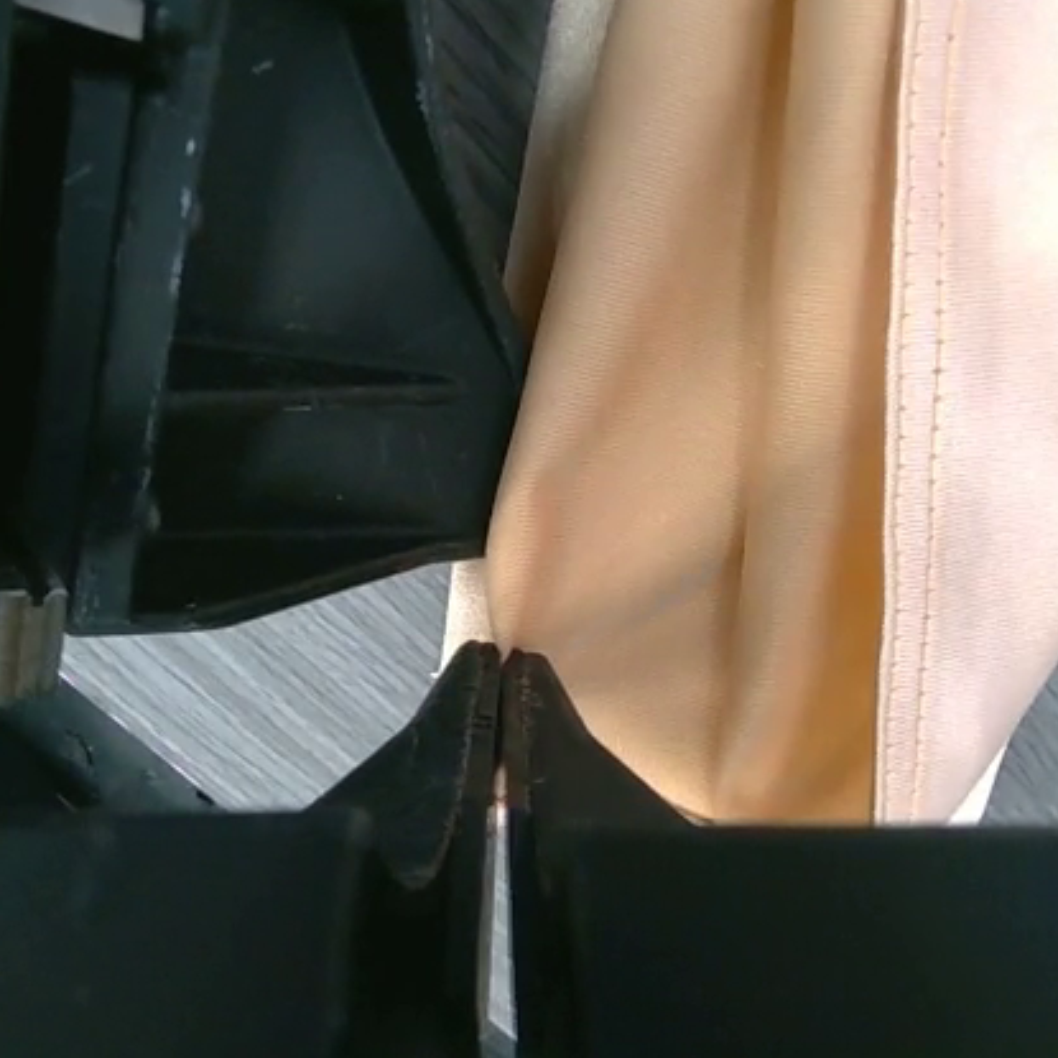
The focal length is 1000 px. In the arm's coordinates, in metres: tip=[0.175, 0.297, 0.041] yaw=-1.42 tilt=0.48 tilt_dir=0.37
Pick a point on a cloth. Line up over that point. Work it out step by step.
Cloth: pixel (901, 228)
Where the gripper would land: (523, 591)
Gap right in the picture ≈ 0.048 m
Gap up in the picture ≈ 0.064 m
Picture right, in the arm's axes = (cos(yaw), sin(yaw)) = (cos(-1.42), sin(-1.42)) = (0.150, -0.989)
Picture up, in the arm's axes = (-sin(yaw), cos(yaw)) = (0.989, 0.150)
Move = gap right · picture right + gap up · picture up = 0.048 · (0.150, -0.989) + 0.064 · (0.989, 0.150) = (0.070, -0.038) m
Goal = tip + move = (0.175, 0.297) + (0.070, -0.038) = (0.245, 0.259) m
Length of the move = √(0.070² + (-0.038)²) = 0.080 m
Lined up before moving (within 0.02 m)? 0.080 ≥ 0.02, so no
